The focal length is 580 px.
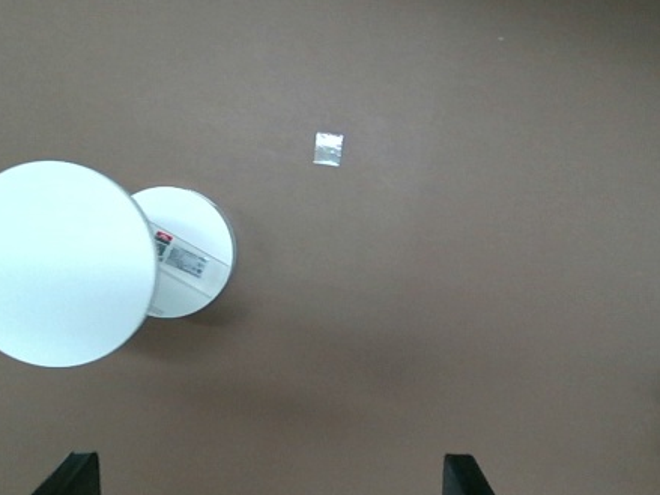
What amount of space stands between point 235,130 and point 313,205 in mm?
101

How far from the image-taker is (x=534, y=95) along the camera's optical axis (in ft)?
1.84

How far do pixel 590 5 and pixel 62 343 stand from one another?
1.779 feet

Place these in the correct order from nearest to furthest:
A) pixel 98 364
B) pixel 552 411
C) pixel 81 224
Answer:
1. pixel 81 224
2. pixel 98 364
3. pixel 552 411

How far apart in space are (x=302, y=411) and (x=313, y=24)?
36.6cm

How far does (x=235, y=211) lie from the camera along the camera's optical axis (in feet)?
1.79

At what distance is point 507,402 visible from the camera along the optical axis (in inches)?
22.82

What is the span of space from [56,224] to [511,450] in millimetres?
477

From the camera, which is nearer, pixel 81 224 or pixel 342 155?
pixel 81 224

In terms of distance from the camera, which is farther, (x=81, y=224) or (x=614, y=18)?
(x=614, y=18)

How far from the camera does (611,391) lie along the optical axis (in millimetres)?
588

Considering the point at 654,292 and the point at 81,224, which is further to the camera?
the point at 654,292

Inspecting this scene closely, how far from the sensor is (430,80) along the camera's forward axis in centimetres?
55.1

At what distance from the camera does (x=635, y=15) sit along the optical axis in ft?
1.84

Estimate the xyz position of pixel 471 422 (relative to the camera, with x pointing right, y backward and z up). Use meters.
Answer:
(0.139, -0.578, -0.172)

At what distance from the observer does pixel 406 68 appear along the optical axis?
0.55 meters

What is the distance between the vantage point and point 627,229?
0.58 metres

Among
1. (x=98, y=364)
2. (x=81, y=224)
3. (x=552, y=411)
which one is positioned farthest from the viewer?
(x=552, y=411)

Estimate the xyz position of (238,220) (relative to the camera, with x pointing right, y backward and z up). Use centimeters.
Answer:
(-8.6, -54.6, 2.5)

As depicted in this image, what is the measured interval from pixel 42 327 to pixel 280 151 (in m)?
0.28

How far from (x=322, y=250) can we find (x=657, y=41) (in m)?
0.38

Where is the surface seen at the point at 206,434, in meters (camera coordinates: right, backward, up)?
(-0.119, -0.557, -0.180)

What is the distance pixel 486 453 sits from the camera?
581 mm
